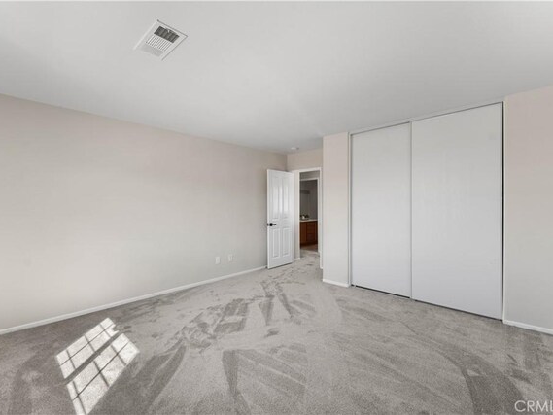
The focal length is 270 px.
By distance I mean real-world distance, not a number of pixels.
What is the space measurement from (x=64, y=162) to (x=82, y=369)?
2.24 meters

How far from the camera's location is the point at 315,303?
3.54 m

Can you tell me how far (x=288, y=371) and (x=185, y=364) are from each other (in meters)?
0.83

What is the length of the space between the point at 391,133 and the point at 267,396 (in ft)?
11.7

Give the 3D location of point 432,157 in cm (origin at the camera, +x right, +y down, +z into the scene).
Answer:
(199, -64, 351)

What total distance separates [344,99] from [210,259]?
3204 mm

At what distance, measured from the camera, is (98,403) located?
171cm

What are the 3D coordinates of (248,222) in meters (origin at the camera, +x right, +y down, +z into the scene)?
(-0.56, 0.28, 5.18)

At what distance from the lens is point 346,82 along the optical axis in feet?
8.43

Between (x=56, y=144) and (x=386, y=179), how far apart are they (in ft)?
13.9

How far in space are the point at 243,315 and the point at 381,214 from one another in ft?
7.96

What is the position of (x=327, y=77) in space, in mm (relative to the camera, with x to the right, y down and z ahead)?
(457, -1189, 2458)

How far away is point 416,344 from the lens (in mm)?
2518

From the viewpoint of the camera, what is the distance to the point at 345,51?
2.06 m

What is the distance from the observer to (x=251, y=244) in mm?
5221

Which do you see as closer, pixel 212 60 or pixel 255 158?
pixel 212 60

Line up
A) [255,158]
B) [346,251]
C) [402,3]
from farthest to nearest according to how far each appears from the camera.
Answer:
[255,158], [346,251], [402,3]

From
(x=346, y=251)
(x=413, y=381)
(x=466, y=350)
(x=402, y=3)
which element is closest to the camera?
(x=402, y=3)

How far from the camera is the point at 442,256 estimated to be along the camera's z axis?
3429 mm

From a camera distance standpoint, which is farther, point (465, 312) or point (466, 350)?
point (465, 312)

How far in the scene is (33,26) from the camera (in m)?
1.70

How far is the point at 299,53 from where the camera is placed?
6.79ft
